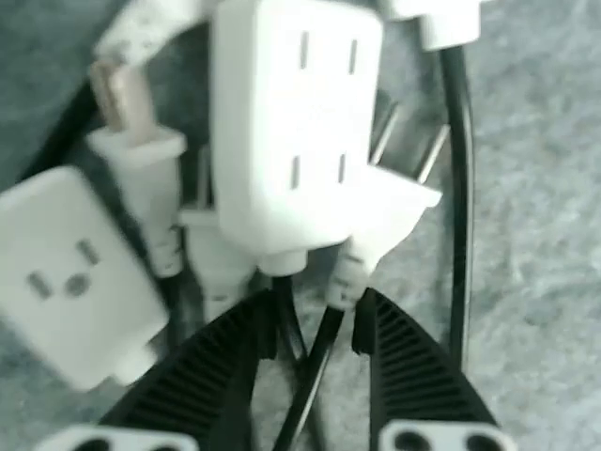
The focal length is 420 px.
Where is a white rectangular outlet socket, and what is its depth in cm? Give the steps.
Pixel: (295, 82)
Endpoints: (211, 126), (370, 128)
Apparent span = sqrt((370 - 211)^2 + (128 - 126)^2) = 159 px
Physical span ≈ 3.3 cm
Depth = focal length * physical span / apparent span = 420 * 3.3 / 159 = 8.7 cm
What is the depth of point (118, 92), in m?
0.10
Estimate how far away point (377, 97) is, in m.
0.10
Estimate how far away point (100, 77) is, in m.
0.10
